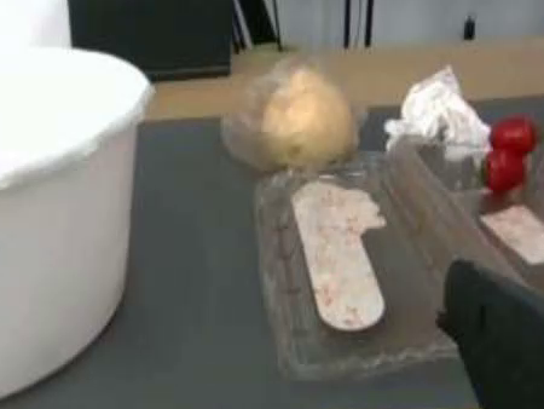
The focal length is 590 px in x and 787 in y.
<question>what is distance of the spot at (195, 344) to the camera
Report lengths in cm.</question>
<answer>30.8</answer>
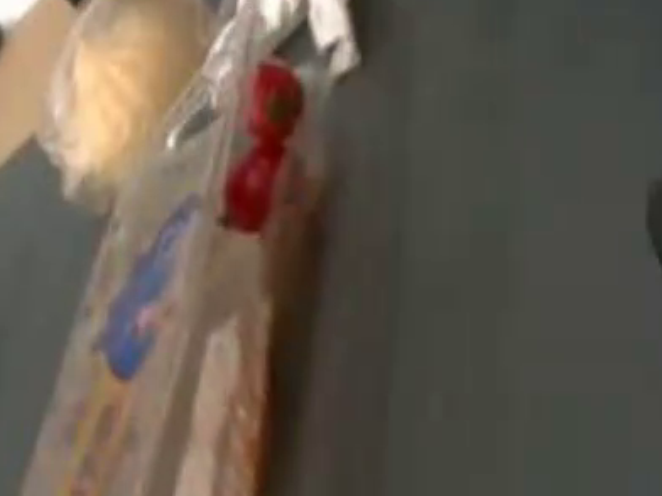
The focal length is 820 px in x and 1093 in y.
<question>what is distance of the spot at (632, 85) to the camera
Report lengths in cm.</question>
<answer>24.3</answer>
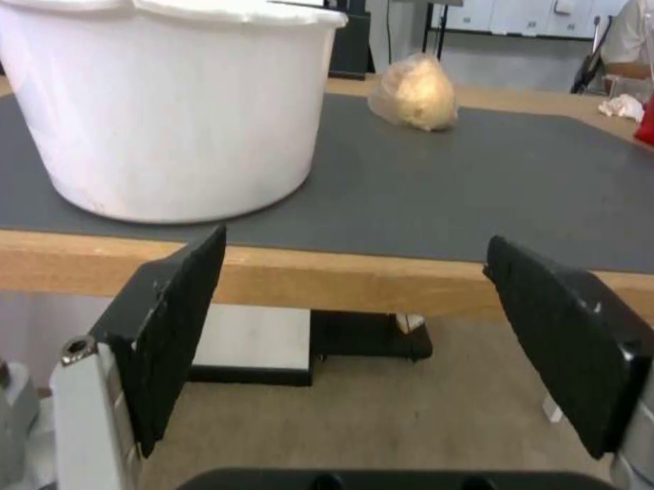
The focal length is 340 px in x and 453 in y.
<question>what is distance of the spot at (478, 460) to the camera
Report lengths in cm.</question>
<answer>100.9</answer>
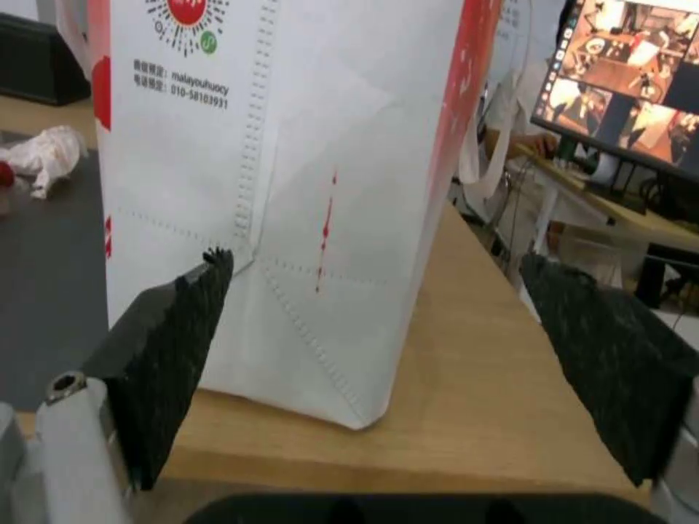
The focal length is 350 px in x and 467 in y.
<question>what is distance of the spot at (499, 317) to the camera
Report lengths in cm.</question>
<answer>42.6</answer>
